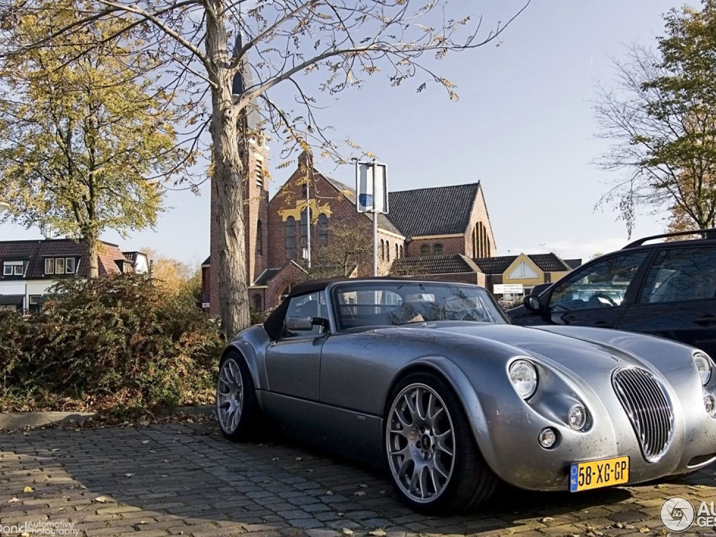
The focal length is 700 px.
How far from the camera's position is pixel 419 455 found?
404 centimetres

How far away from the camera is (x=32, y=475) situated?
5109mm

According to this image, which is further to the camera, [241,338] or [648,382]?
[241,338]

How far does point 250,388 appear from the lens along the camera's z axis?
20.4 ft

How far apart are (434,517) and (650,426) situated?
1279 millimetres

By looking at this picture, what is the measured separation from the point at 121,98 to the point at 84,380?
768 inches

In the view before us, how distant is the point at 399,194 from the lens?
2657 inches

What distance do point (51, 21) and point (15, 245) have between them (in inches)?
2384

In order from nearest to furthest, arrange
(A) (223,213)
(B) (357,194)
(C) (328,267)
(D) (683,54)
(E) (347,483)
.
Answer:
(E) (347,483) < (A) (223,213) < (B) (357,194) < (D) (683,54) < (C) (328,267)

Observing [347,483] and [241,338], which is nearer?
[347,483]

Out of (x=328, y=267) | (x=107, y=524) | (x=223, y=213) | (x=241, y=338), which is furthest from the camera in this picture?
(x=328, y=267)

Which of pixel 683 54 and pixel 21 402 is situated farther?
pixel 683 54

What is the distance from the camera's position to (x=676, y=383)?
13.3ft

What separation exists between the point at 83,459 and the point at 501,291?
128 feet

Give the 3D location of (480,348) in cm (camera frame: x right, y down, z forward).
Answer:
(70, 46, 398)

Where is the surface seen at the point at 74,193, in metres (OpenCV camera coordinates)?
(-10.58, -2.79, 25.87)

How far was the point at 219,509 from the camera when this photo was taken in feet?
13.8

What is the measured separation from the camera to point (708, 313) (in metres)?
5.75

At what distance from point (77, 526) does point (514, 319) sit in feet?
16.8

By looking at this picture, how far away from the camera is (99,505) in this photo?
14.1 feet

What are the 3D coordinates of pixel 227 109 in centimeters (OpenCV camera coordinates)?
(-190, -232, 1013)

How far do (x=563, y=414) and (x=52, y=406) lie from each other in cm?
618

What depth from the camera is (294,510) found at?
4180 mm
